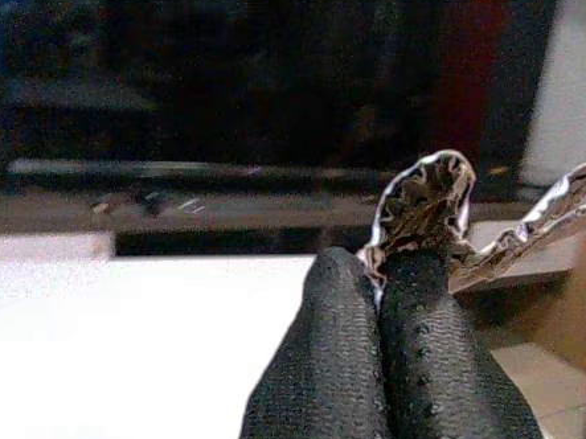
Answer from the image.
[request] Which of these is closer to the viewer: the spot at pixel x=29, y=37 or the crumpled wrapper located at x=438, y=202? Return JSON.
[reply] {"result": "crumpled wrapper located at x=438, y=202"}
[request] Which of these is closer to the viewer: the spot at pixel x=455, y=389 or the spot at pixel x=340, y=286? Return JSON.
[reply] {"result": "spot at pixel x=455, y=389"}
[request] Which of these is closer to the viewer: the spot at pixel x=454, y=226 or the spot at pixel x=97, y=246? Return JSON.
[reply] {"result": "spot at pixel x=454, y=226"}
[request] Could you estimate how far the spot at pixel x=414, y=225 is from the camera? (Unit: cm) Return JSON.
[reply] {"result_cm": 9.6}
